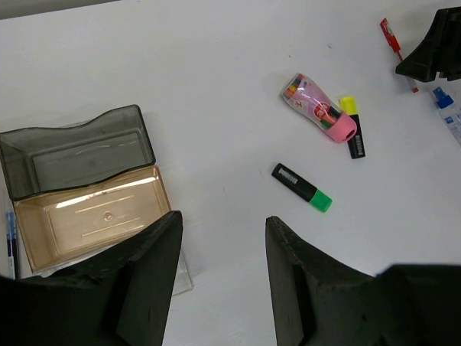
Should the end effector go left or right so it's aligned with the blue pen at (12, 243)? left
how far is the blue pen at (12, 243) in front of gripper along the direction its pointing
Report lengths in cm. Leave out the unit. 9.6
